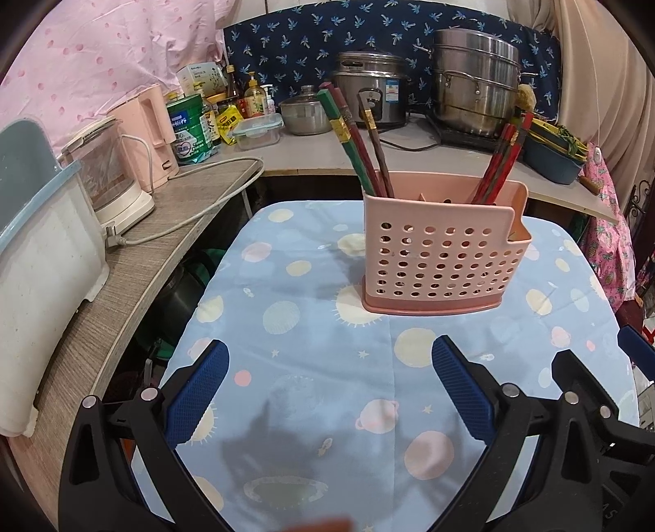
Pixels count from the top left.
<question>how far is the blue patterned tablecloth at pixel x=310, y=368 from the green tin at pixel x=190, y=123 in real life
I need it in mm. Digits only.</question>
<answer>687</answer>
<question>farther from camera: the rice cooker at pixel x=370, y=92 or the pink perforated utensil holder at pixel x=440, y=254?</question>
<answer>rice cooker</answer>
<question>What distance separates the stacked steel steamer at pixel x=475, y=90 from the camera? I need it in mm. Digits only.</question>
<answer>457</answer>
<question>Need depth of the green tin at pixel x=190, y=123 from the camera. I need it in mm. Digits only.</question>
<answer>540</answer>
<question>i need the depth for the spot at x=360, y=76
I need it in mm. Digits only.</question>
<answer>582</answer>
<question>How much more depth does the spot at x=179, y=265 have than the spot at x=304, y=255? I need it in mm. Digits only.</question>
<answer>99</answer>
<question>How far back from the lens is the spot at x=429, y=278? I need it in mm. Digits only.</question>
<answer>240</answer>
